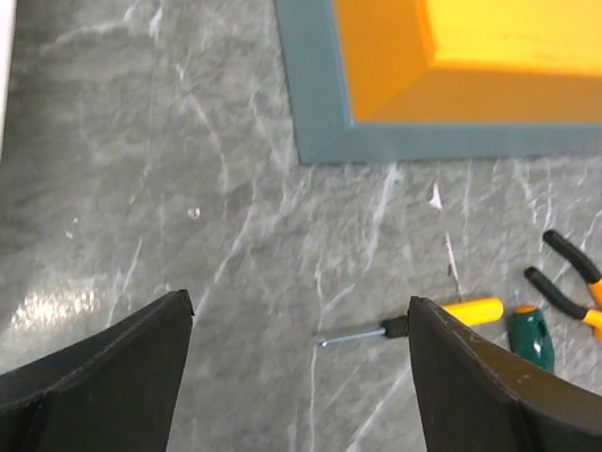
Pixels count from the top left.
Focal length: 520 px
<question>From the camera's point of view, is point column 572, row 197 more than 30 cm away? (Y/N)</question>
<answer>Y.</answer>
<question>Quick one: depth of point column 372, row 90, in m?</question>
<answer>Close to 0.251 m.</answer>
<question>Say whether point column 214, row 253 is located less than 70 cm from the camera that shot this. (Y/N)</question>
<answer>Y.</answer>
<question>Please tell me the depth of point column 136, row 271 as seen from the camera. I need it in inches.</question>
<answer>It's about 11.4 in away.</answer>
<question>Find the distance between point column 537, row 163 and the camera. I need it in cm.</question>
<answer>It's 42.5 cm away.</answer>
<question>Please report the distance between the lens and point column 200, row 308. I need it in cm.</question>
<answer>About 30.0 cm from the camera.</answer>
